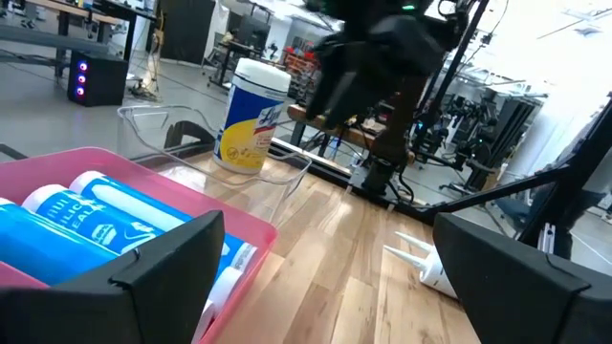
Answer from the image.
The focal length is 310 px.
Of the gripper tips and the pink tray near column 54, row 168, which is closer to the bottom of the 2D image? The gripper tips are closer to the bottom edge than the pink tray near column 54, row 168.
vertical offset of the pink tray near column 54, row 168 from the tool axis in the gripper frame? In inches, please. For the arm to point straight at the pink tray near column 54, row 168, its up/down shift in the end effector's frame is 2 inches down.
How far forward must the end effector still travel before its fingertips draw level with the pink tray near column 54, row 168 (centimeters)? Estimated 21 centimeters.
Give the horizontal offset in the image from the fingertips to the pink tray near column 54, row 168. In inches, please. Roughly 11 inches left for the pink tray near column 54, row 168.
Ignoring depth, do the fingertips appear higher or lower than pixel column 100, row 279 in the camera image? The fingertips are higher in the camera image.
